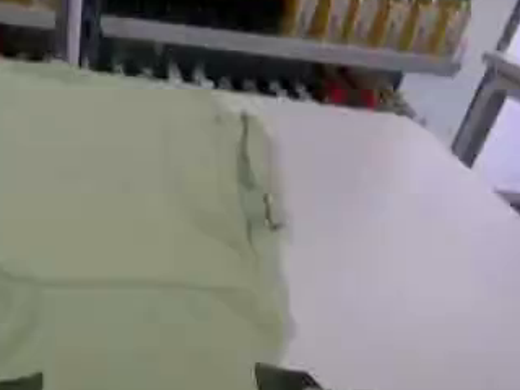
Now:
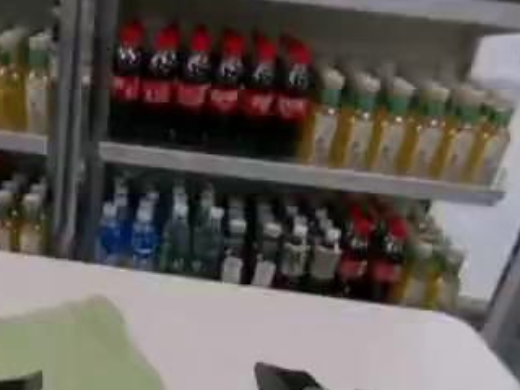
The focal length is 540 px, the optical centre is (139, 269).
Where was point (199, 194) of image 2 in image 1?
[191, 68]
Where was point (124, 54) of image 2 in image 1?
out of view
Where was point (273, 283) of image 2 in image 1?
hidden
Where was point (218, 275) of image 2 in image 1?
hidden
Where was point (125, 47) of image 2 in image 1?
out of view
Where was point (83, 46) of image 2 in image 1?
out of view
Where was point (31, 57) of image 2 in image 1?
out of view
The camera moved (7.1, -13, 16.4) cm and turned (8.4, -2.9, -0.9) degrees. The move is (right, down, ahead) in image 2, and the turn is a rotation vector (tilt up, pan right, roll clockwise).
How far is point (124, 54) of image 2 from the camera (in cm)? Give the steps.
Same point in image 1: out of view, so can't triangulate
Depth by eye ≈ 112.0 cm
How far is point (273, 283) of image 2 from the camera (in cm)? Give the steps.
Same point in image 1: hidden, so can't triangulate
Depth by eye ≈ 129.2 cm
